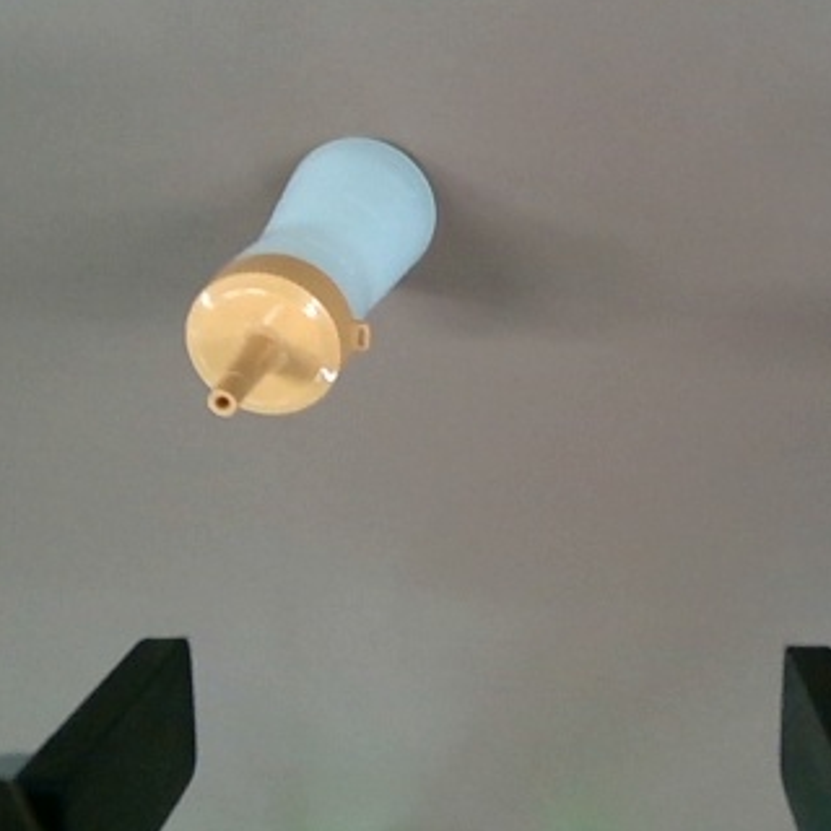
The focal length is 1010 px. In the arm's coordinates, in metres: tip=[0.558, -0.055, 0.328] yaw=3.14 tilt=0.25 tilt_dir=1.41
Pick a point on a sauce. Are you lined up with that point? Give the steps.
Sauce: pixel (310, 284)
Spot straight below the gripper: (559, 177)
Gap right in the image ≈ -0.078 m
Gap up in the image ≈ 0.001 m
Image right, in the arm's axes = (cos(yaw), sin(yaw)) = (cos(3.14), sin(3.14)) = (-1.000, 0.002)
Image up, in the arm's axes = (-sin(yaw), cos(yaw)) = (-0.002, -1.000)
Move = gap right × image right + gap up × image up = -0.078 × (-1.000, 0.002) + 0.001 × (-0.002, -1.000) = (0.078, -0.001) m
Goal = tip + move = (0.558, -0.055) + (0.078, -0.001) = (0.636, -0.056) m
Length of the move = √(0.078² + (-0.001)²) = 0.078 m
Lined up (within 0.02 m)? 0.078 ≥ 0.02, so no
